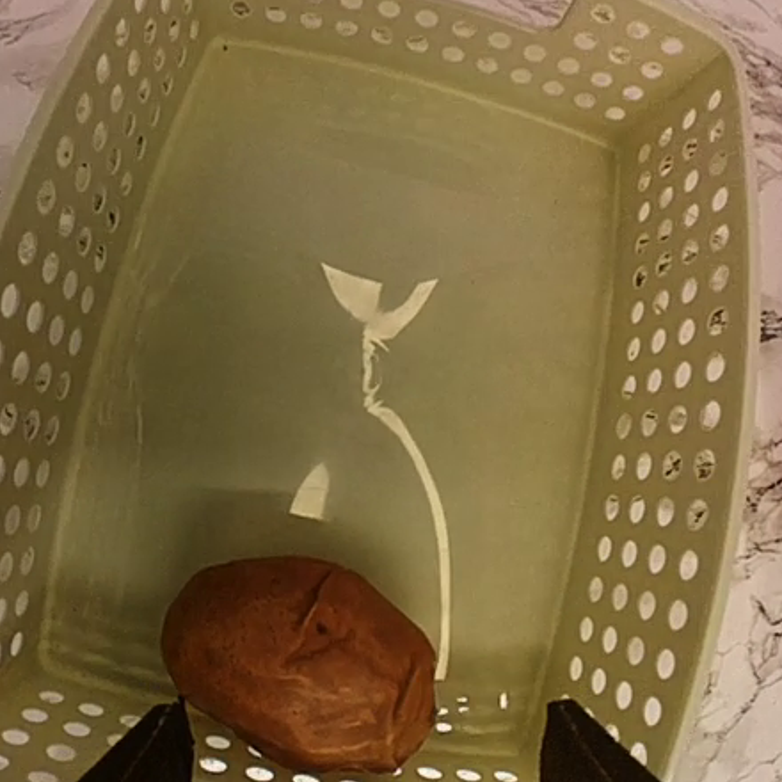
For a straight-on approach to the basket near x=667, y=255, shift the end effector 11.0 cm to the right and 6.3 cm up.
